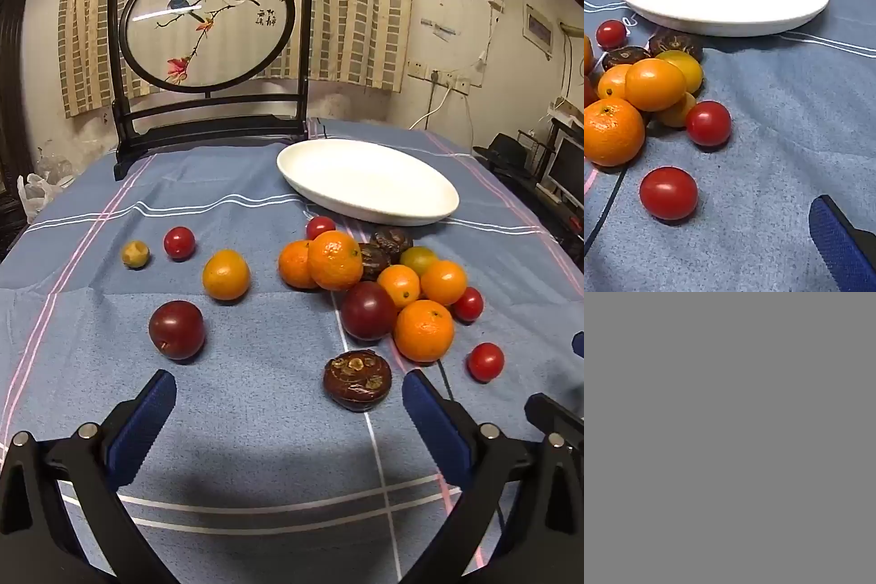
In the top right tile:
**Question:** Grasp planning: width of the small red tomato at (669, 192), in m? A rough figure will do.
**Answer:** 0.03

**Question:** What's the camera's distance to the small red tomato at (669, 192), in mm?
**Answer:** 161

